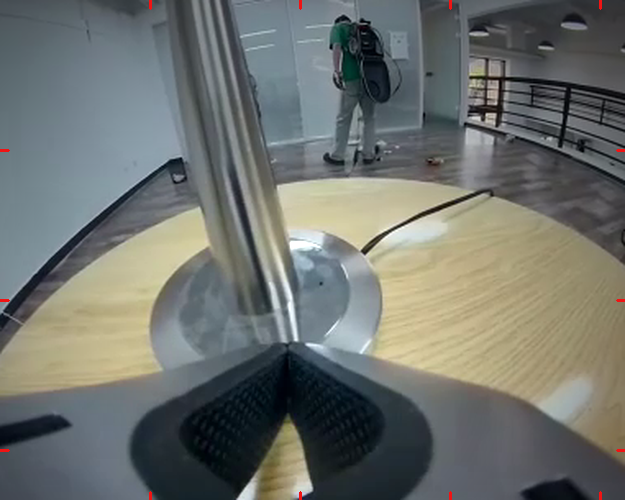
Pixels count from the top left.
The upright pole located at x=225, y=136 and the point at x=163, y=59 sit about 4.86 m from each other.
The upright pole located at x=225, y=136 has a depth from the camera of 0.09 m.
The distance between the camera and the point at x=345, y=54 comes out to 2.00 m.
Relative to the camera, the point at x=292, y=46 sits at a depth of 3.21 m.
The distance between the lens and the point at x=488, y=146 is 2.96 m.
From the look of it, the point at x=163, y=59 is 2.96 m from the camera.
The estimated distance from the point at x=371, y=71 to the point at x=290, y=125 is 2.14 m.
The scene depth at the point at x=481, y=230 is 0.24 m.
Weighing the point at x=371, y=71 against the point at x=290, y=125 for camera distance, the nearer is the point at x=371, y=71.
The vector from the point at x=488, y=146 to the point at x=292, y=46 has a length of 3.34 m.
